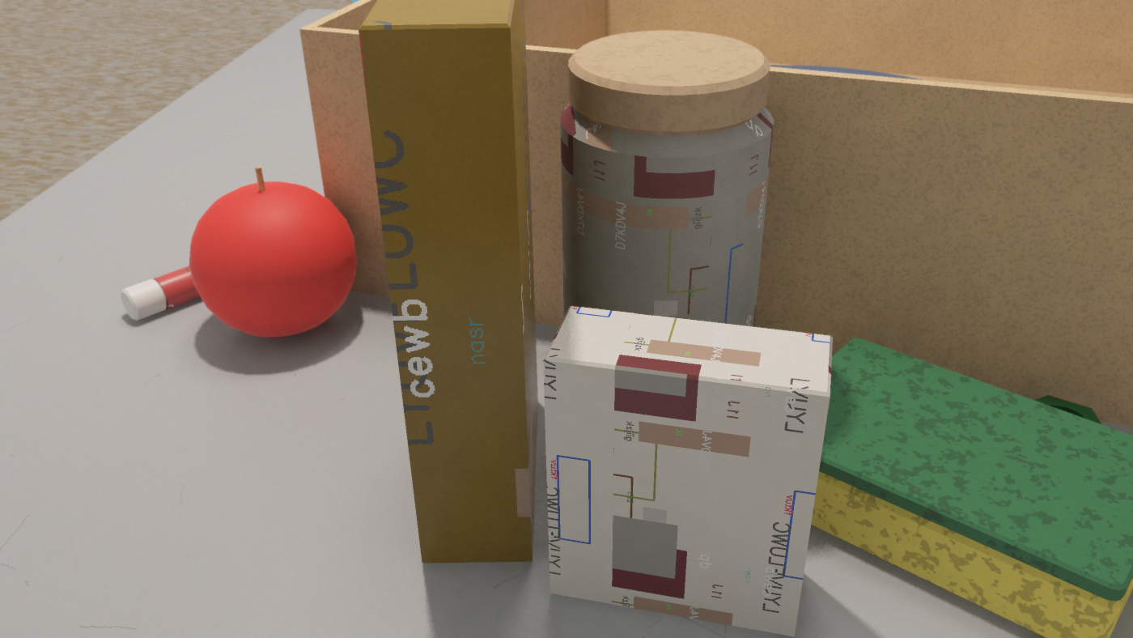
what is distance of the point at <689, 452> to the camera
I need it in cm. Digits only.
26.5

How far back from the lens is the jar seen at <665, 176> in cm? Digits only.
30.0

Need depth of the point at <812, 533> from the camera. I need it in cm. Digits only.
32.6

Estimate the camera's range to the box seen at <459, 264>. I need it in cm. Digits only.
26.1

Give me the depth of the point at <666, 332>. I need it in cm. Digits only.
27.0

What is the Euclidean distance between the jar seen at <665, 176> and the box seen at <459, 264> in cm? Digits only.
7.5

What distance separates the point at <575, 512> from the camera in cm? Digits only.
28.5

